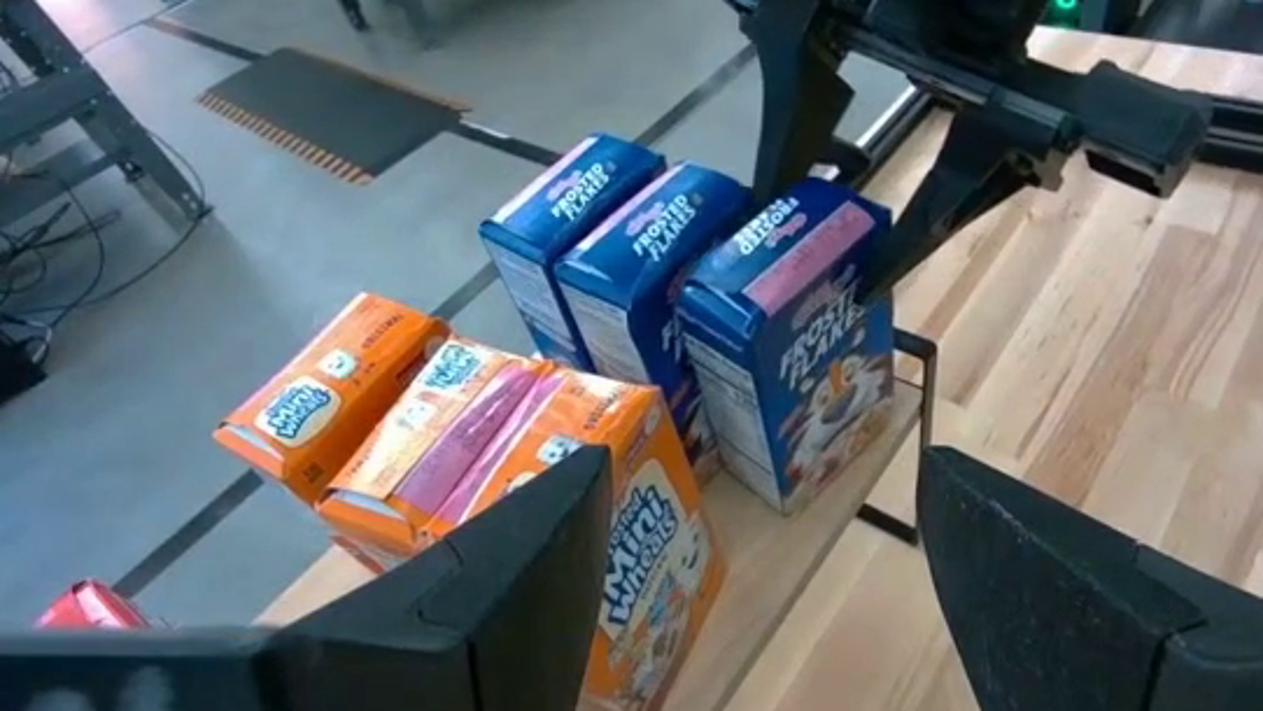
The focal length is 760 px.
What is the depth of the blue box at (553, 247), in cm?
32.3
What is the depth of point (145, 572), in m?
1.66
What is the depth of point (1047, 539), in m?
0.08
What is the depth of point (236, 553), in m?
1.65
